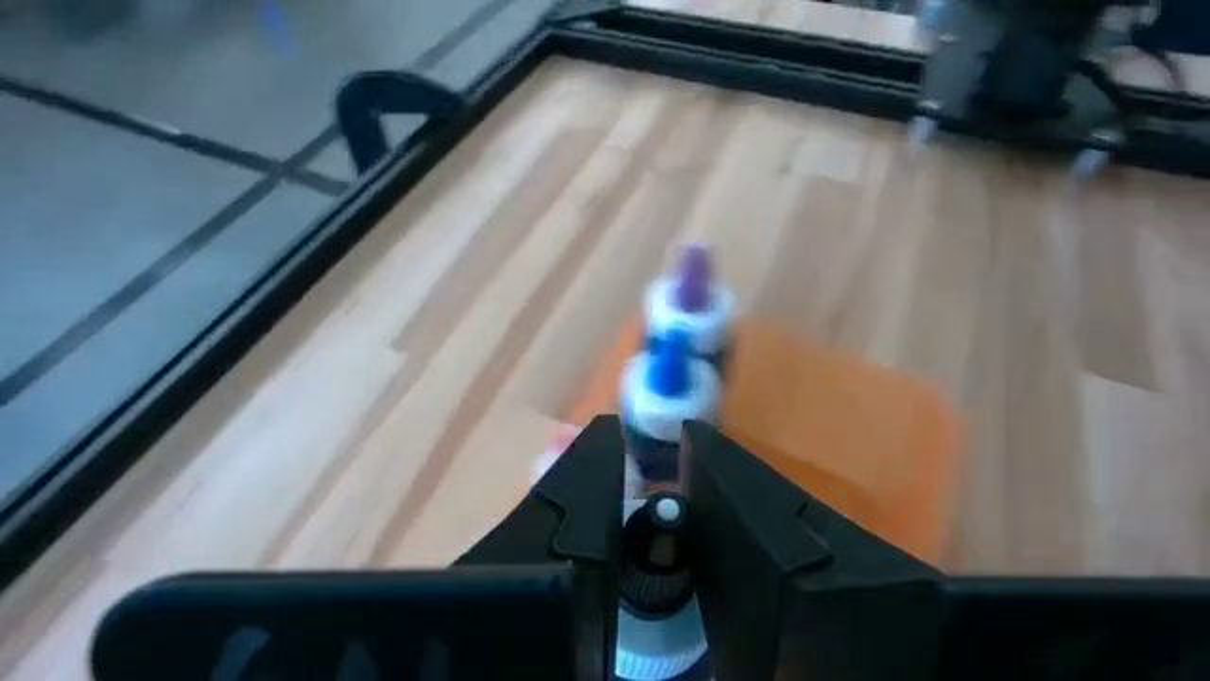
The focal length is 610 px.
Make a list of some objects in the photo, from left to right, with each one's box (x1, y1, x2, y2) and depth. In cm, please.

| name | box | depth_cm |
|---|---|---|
| orange mat | [563, 320, 960, 564] | 28.8 |
| bottle with blue cap | [620, 327, 720, 484] | 18.3 |
| bottle with purple cap | [645, 244, 735, 375] | 20.7 |

